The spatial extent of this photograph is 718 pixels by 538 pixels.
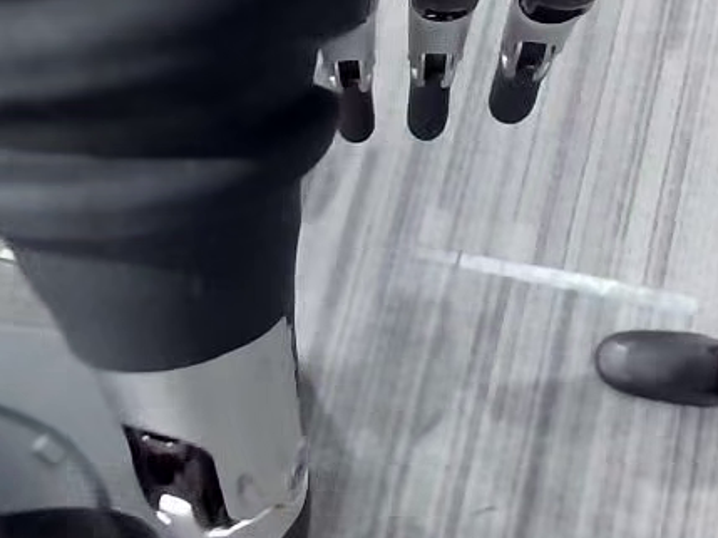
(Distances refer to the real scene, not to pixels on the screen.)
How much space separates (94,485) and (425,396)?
363mm

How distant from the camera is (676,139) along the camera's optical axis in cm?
56.7

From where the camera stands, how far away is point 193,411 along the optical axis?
0.071 meters

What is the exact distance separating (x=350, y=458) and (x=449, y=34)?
24.25 inches

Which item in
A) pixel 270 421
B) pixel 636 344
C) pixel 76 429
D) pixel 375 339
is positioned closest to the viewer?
pixel 270 421

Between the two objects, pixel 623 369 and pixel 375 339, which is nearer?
pixel 623 369

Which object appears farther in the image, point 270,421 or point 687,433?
point 687,433

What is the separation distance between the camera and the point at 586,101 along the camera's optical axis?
62.0 centimetres

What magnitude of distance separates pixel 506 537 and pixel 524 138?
1.559 feet

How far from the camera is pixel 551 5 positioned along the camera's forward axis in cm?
10.7

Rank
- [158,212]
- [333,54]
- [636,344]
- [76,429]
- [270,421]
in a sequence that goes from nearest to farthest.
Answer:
[158,212] < [270,421] < [333,54] < [76,429] < [636,344]

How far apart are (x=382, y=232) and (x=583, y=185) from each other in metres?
0.270

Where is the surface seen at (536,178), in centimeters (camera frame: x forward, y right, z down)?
(63.0, 22.6, -11.5)

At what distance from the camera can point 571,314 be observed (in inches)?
22.86

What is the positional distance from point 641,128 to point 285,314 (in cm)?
64.3

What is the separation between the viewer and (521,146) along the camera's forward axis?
64.7 cm

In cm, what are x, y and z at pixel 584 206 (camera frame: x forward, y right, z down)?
(59.7, 27.2, -7.5)

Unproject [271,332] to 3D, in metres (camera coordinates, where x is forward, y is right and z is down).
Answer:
(0.072, -0.012, 0.009)

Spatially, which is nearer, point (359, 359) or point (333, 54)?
point (333, 54)

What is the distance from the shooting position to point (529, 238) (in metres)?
0.618

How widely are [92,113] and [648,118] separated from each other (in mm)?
675

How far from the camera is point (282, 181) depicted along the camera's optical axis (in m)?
0.060

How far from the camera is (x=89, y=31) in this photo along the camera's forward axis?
42 mm
